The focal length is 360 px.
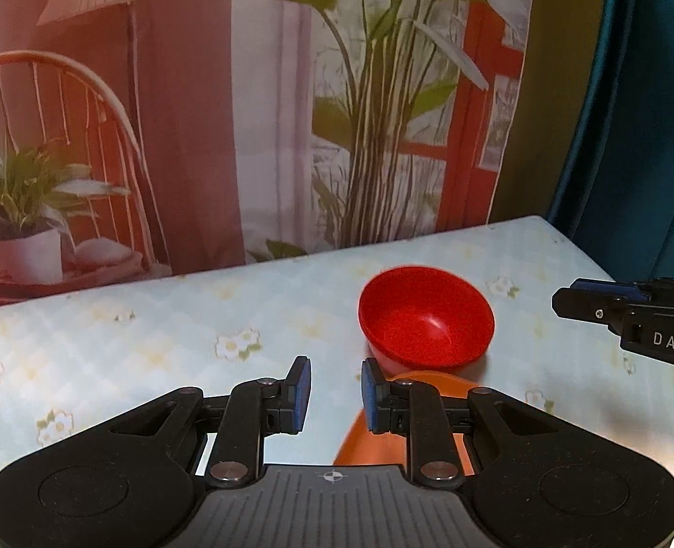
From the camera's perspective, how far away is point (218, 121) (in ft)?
1.186

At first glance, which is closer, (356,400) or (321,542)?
(321,542)

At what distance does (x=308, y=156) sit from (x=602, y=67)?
0.574 m

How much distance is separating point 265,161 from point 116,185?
190mm

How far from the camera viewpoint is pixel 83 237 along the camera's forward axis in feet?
1.276

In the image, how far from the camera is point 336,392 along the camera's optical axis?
288 mm

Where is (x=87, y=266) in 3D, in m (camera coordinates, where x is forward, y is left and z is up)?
(0.413, 0.349, 0.011)

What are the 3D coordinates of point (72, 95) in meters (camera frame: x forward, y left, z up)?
(0.278, 0.294, 0.200)

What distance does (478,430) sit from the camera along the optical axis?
77 millimetres

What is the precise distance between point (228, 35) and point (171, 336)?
31.6 cm

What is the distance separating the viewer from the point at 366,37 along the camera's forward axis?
34.0cm

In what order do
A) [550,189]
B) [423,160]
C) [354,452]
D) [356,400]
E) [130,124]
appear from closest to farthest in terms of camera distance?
1. [354,452]
2. [356,400]
3. [130,124]
4. [423,160]
5. [550,189]

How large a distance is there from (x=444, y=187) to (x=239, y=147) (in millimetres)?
289

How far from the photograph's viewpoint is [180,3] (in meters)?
0.263

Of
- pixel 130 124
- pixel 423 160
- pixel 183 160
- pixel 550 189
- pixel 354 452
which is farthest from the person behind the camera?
pixel 550 189

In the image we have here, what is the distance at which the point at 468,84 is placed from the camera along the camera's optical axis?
1.325 feet

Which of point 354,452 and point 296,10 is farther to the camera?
point 296,10

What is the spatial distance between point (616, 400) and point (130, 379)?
0.476m

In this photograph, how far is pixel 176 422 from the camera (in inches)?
2.88

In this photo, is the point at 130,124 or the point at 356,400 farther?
the point at 130,124

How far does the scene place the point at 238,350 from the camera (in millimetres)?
318

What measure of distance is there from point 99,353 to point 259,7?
388mm

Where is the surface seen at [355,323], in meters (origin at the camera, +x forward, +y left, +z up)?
(0.353, -0.018, -0.049)
